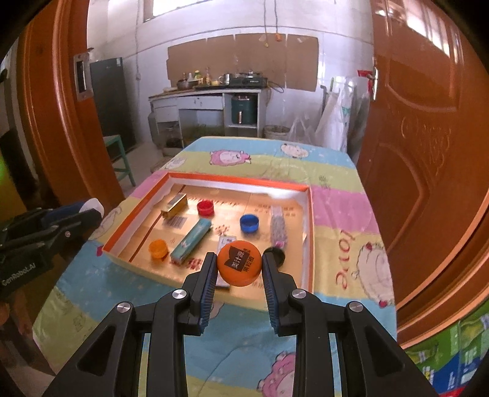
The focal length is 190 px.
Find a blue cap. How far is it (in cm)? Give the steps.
Pixel: (249, 223)
Opposite edges: (249, 213), (249, 234)
Size in pixels = 234 - 213 = 21 px
Real size ≈ 3.3 cm
Depth = focal length × real size / size in pixels = 190 × 3.3 / 21 = 29.9 cm
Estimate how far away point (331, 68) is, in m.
1.419
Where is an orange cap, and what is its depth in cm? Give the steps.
Pixel: (239, 267)
Opposite edges: (239, 240), (239, 287)
Size in pixels = 287 - 240 = 47 px
Real size ≈ 3.1 cm
Depth = focal length × real size / size in pixels = 190 × 3.1 / 47 = 12.5 cm
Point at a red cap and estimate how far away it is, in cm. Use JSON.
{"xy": [205, 208], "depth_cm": 33.4}
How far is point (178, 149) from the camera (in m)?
2.028
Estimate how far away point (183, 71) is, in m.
1.807
